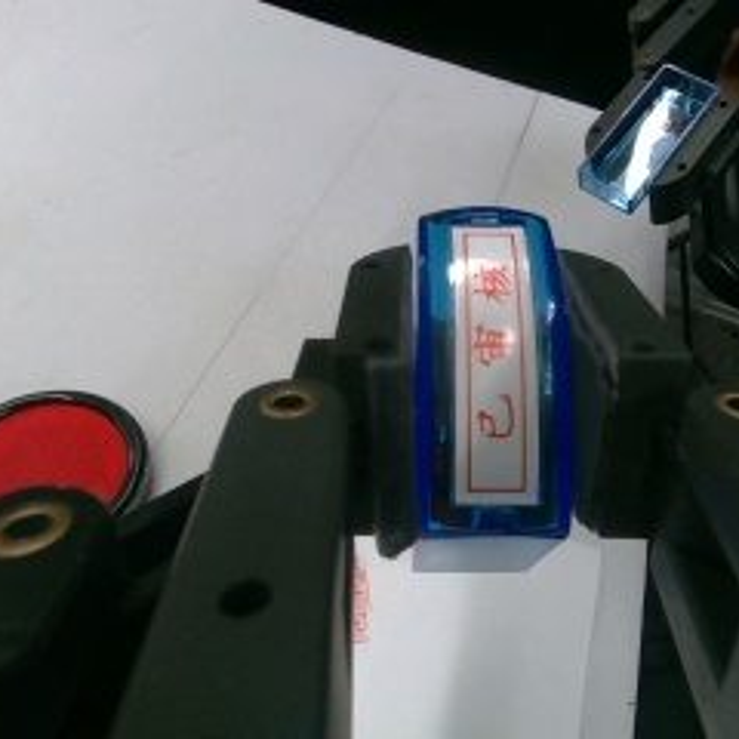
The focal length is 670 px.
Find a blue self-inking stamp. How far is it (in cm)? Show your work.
Location: (494, 448)
Edge pixels: (417, 389), (568, 389)
Apparent size = 568 - 417 = 151 px
True size ≈ 2.0 cm
Depth = focal length * true size / apparent size = 670 * 2.0 / 151 = 8.9 cm
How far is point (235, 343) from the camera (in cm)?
29.9
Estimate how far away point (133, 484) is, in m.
0.24
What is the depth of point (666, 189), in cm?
21.5
